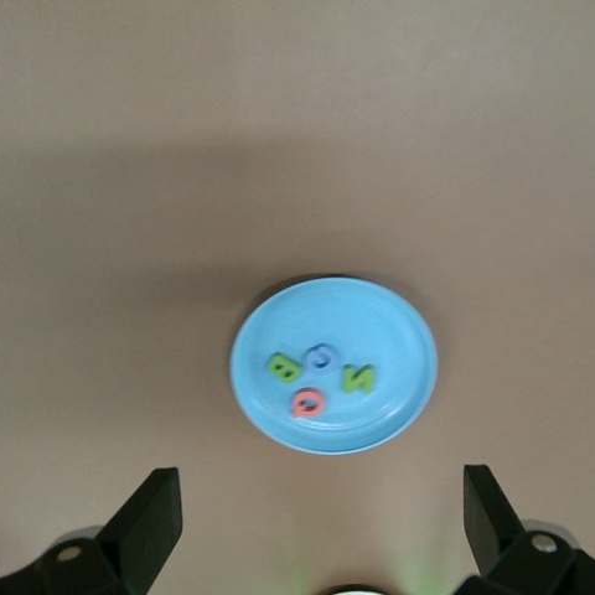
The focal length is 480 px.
the blue plate how wide
I need it in cm.
Answer:
about 19.9 cm
What's the camera's distance to the blue plate? I need it in cm.
Answer:
about 47.9 cm
